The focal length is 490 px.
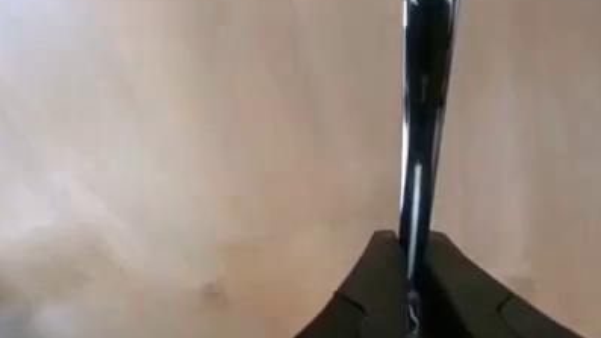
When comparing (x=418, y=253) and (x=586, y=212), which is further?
(x=586, y=212)

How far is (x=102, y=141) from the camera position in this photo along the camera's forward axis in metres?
0.15

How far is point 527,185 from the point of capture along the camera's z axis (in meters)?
0.12

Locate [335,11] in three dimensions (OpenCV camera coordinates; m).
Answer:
(0.008, -0.035, 0.111)

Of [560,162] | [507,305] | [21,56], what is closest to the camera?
[507,305]

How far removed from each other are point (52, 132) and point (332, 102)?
8.4cm

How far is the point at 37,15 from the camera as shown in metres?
0.13

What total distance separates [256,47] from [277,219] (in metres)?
0.05

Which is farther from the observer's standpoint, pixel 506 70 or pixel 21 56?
pixel 21 56

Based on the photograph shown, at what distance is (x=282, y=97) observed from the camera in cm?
12.7

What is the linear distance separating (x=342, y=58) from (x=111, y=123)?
2.75 inches

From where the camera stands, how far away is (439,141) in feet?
0.41

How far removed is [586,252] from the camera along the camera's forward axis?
130 millimetres

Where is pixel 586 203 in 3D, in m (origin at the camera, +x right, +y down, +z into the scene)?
(0.076, 0.009, 0.122)

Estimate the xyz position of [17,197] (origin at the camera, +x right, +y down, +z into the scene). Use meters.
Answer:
(-0.091, 0.009, 0.171)

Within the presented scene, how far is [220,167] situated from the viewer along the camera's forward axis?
0.14 metres

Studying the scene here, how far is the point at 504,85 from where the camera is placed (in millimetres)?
110

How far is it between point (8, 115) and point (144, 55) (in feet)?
0.17

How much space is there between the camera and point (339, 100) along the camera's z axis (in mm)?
123

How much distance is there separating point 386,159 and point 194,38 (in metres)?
0.06

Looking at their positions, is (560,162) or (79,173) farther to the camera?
(79,173)

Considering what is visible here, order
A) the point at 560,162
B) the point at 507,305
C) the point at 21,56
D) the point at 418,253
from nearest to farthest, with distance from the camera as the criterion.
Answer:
the point at 507,305, the point at 418,253, the point at 560,162, the point at 21,56

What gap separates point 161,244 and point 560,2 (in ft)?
0.45
